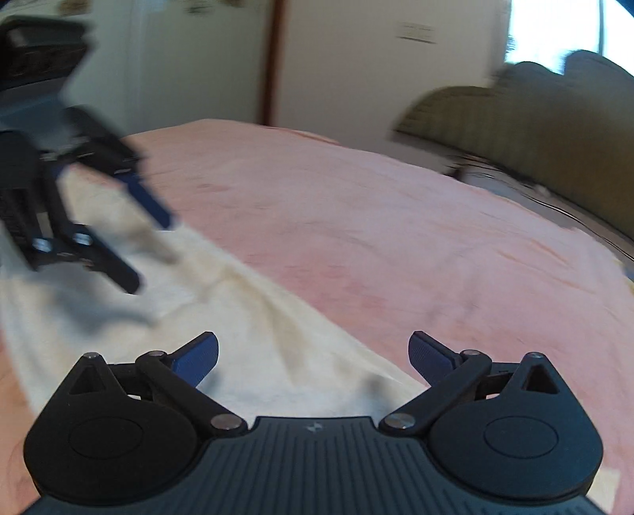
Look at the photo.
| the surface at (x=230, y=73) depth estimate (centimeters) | 127.9 |
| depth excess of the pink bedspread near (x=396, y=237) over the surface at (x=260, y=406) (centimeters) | 19.4 |
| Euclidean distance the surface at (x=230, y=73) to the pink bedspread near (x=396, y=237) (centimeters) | 148.9 |
